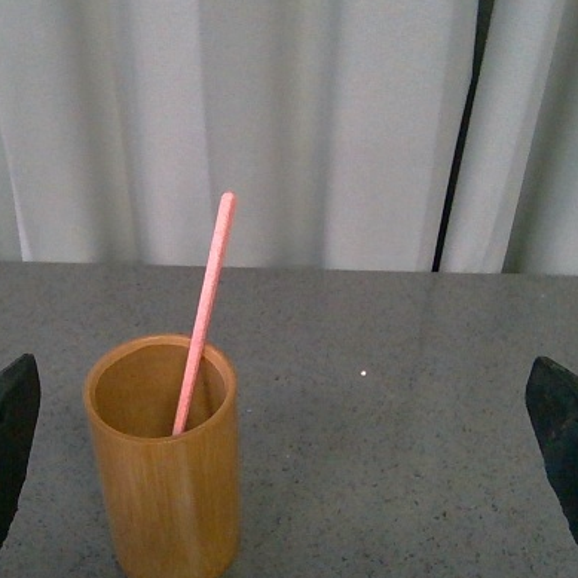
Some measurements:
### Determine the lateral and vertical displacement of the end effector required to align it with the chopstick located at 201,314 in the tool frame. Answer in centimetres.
2.1 to the left, then 13.2 down

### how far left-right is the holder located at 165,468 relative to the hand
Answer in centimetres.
3.7 to the left

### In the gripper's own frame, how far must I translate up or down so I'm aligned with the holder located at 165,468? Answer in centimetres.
17.2 down

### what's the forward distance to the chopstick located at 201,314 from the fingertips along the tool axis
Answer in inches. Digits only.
7.4

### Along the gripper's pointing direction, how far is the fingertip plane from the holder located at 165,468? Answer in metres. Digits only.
0.117

